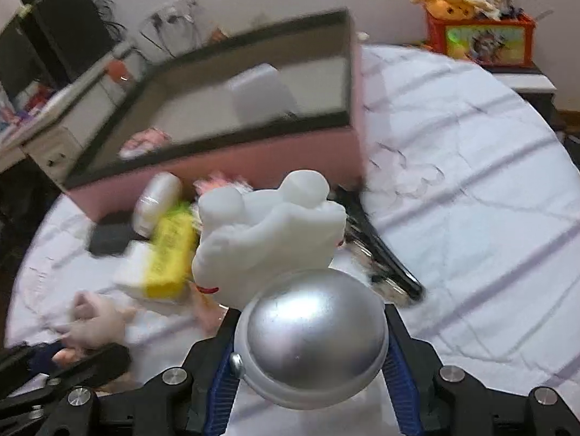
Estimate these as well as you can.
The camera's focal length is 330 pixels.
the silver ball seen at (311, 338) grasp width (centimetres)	4.2
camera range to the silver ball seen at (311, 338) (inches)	3.2
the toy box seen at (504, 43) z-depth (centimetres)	75.1
